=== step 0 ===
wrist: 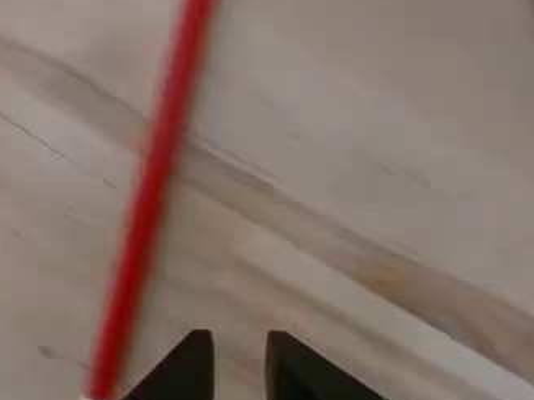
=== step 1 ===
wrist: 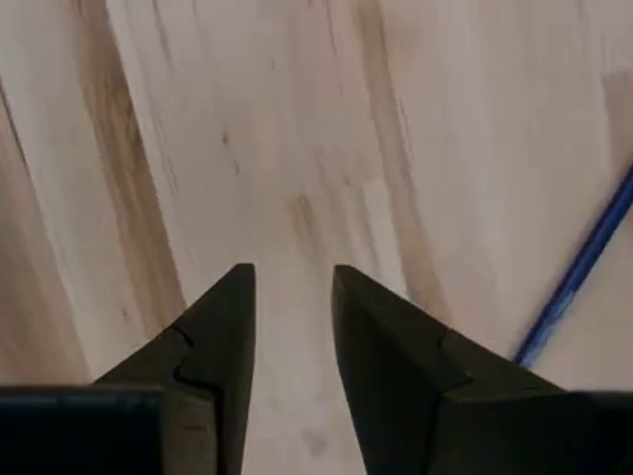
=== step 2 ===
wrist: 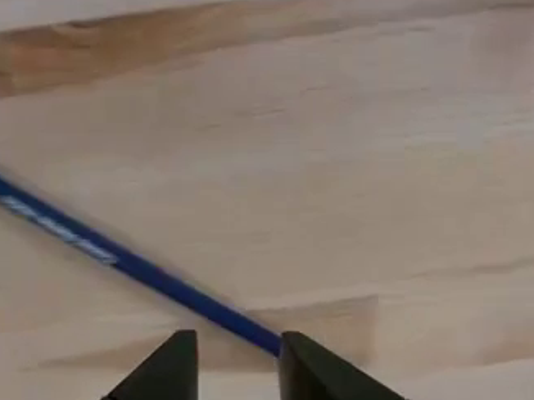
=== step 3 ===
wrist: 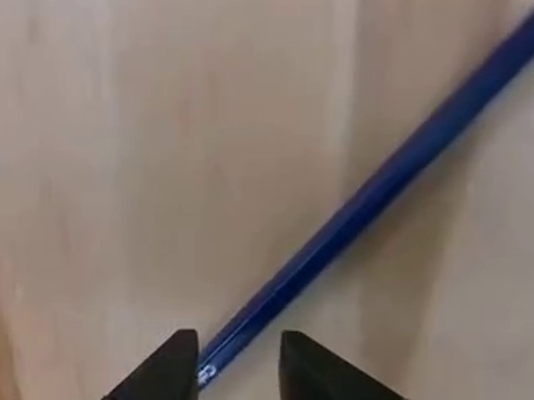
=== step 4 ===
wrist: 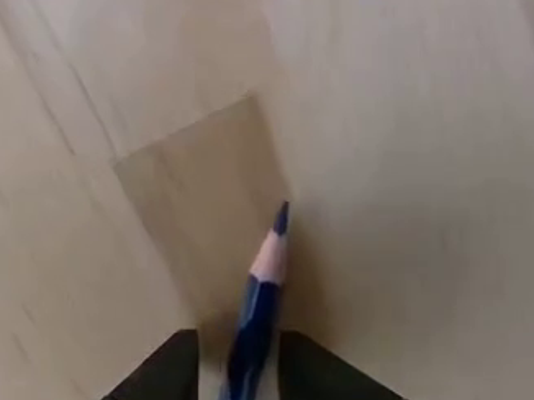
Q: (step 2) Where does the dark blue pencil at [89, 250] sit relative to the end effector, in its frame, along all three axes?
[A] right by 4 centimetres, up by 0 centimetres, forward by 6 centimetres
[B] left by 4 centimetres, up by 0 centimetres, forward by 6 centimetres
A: [B] left by 4 centimetres, up by 0 centimetres, forward by 6 centimetres
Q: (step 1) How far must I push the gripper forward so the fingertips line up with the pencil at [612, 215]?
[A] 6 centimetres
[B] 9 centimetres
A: [B] 9 centimetres
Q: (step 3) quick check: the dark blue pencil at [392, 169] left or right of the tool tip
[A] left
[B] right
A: [B] right
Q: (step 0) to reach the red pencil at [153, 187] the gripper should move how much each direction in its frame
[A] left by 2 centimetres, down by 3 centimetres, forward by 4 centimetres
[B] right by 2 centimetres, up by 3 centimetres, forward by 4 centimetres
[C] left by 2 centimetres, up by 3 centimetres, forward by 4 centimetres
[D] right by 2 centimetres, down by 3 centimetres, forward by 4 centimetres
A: [C] left by 2 centimetres, up by 3 centimetres, forward by 4 centimetres
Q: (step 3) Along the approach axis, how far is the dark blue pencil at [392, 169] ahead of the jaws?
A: 2 centimetres
